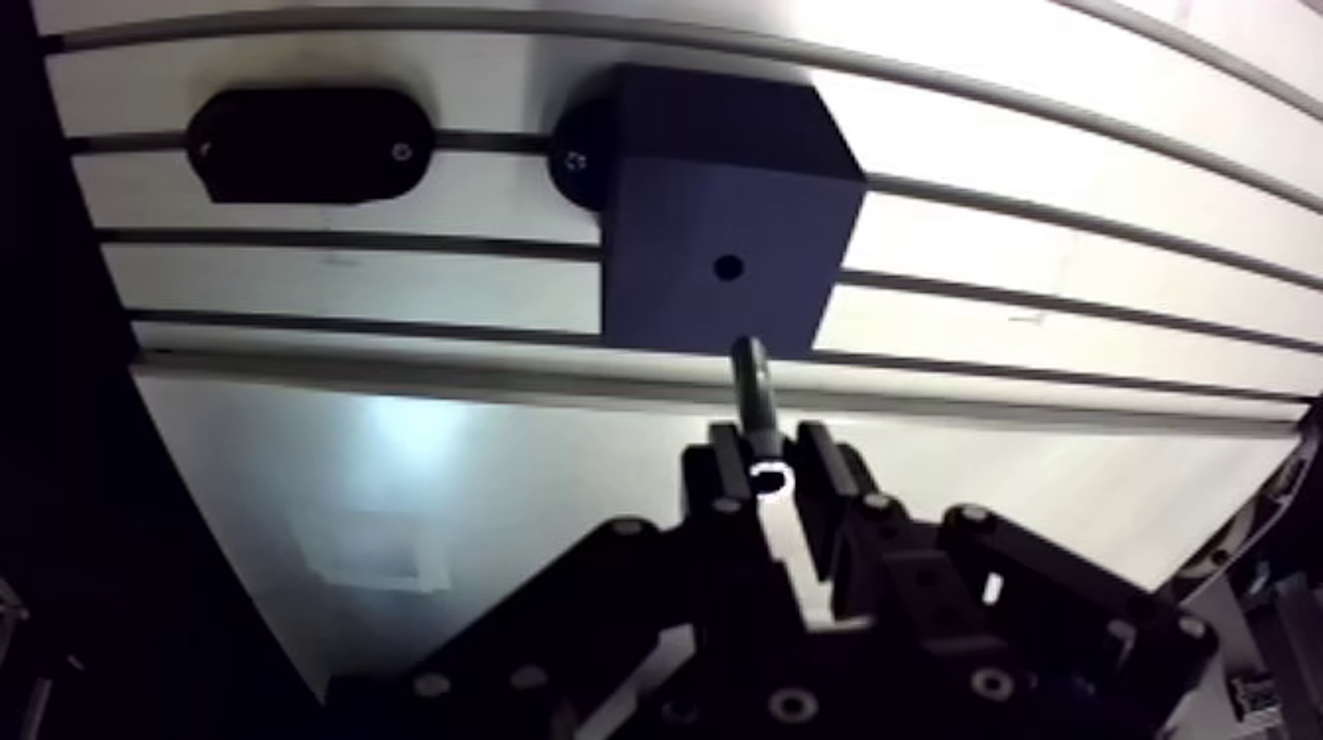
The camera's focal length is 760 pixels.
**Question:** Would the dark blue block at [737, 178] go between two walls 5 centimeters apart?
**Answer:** no

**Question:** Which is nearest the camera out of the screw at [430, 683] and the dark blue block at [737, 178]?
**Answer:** the screw

